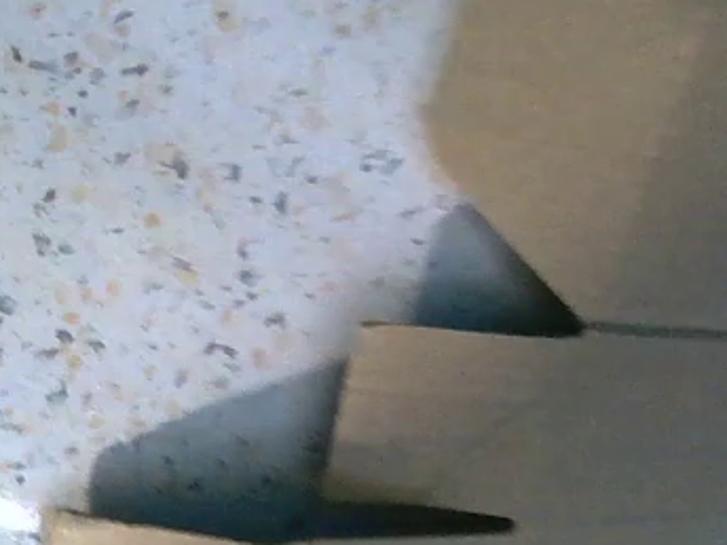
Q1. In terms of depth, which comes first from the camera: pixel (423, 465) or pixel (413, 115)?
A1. Pixel (413, 115).

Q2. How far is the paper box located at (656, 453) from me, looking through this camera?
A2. 7.5 inches.

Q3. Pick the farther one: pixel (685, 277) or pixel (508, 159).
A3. Pixel (685, 277).

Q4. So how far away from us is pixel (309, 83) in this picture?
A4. 4.9 inches.

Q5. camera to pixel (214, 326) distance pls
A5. 5.2 inches.

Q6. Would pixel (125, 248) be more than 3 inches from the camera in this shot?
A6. Yes.

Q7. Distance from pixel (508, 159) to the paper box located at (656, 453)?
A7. 3.5 inches.

